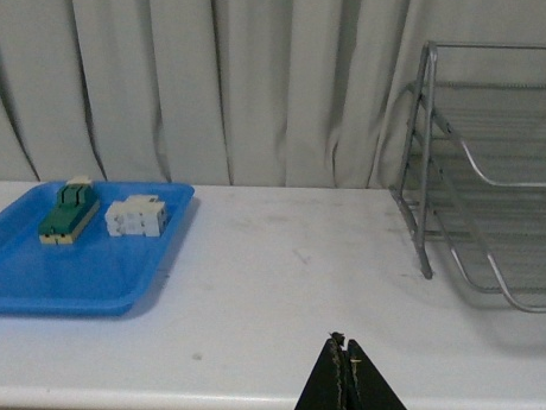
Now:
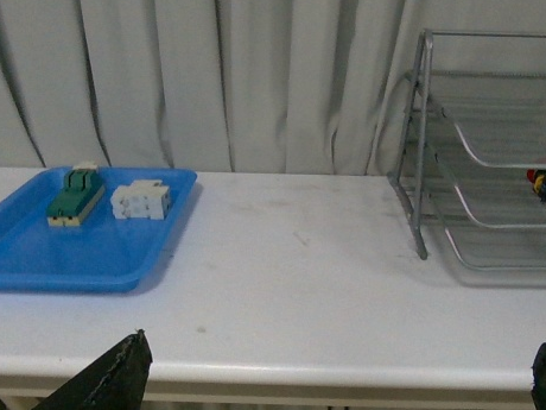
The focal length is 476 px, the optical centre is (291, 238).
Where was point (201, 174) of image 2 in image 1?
[199, 187]
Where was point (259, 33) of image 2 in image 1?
[257, 45]
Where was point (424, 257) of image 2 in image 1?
[429, 276]
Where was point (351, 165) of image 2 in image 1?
[353, 178]
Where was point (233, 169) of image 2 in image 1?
[231, 182]
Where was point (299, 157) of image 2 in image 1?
[299, 170]
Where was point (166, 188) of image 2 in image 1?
[162, 204]
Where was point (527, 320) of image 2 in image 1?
[538, 345]
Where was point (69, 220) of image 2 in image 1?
[62, 238]
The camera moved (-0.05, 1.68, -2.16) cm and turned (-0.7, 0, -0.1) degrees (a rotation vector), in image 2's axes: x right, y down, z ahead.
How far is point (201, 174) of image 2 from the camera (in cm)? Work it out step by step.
Match in image 1: (199, 187)
Lens distortion: small
Without the rotation = (199, 187) rotated by (0.7, 0, 0.1) degrees = (199, 181)
Shift in y = 181 - 174 = 7 px, too small to triangulate
Estimated depth ~ 84.3 cm
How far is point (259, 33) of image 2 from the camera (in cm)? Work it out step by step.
Match in image 1: (257, 45)
Lens distortion: small
Without the rotation = (257, 45) rotated by (0.7, 0, 0.1) degrees = (257, 38)
Shift in y = 38 - 33 = 5 px, too small to triangulate
Estimated depth ~ 71.0 cm
